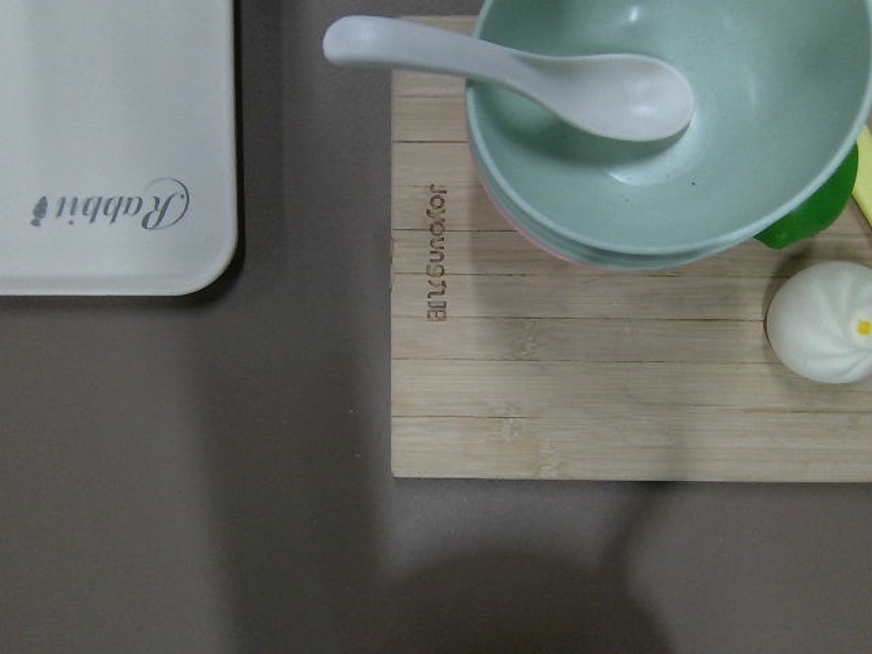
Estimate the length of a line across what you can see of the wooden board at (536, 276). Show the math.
True span ≈ 20.7 cm
Opposite edges: (391, 276), (789, 276)
Apparent span = 789 - 391 = 398 px
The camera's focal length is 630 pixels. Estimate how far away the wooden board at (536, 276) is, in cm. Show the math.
Depth = focal length · true span / apparent span = 630 · 20.7 / 398 = 32.8 cm
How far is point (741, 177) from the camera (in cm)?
24.3
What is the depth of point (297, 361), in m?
0.345
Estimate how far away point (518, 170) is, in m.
0.256
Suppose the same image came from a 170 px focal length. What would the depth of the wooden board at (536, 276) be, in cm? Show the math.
Depth = focal length · true span / apparent span = 170 · 20.7 / 398 = 8.8 cm
